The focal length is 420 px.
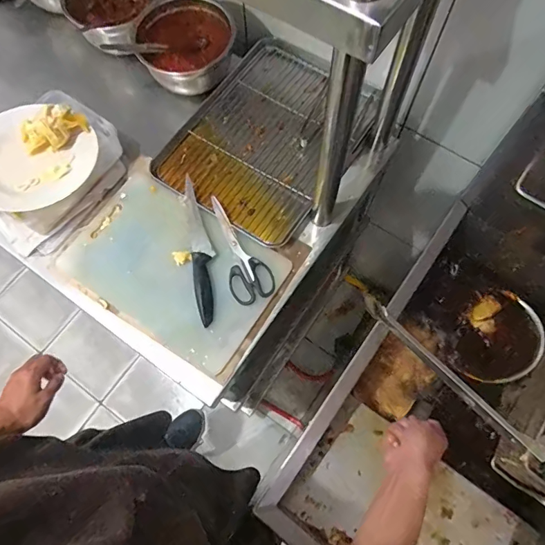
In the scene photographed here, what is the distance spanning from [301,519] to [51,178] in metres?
0.687

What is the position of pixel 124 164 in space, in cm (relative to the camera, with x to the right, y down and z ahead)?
(-28.5, -20.7, 80.8)

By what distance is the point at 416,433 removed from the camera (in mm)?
555

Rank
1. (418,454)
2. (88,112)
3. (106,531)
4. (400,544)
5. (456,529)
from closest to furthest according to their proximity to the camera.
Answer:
(106,531) < (400,544) < (418,454) < (456,529) < (88,112)

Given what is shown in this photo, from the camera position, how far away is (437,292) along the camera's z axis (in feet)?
2.627

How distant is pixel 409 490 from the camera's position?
1.597 ft

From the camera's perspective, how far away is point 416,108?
802 millimetres

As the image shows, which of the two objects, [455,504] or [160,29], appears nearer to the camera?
[455,504]

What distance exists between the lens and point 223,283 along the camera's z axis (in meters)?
0.702

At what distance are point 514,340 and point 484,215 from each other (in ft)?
0.799

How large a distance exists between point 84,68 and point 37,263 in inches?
20.46

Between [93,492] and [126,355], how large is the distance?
1.260 m

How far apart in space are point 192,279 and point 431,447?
0.438 metres

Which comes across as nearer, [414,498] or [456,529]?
[414,498]

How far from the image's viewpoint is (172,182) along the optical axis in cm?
77.8

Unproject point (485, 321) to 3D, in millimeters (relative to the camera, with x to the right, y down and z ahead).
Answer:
(403, 94, 794)

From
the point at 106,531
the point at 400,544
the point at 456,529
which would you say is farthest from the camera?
the point at 456,529

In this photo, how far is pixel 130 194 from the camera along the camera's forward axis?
2.549 ft

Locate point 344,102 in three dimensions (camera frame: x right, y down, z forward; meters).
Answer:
(0.081, -0.193, 0.476)

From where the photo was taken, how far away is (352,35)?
1.184 ft

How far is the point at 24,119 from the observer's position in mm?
729

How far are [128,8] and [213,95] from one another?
32.0 centimetres

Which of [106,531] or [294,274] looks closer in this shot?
[106,531]
